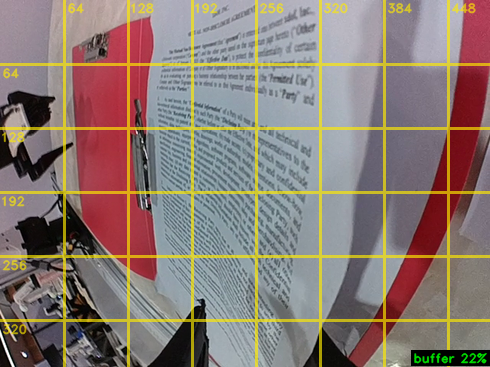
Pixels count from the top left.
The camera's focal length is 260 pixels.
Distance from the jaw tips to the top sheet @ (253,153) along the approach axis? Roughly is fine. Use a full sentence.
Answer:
To be level with the top sheet @ (253,153), the gripper must still advance 6 cm.
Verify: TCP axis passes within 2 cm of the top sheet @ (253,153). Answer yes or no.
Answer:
No.
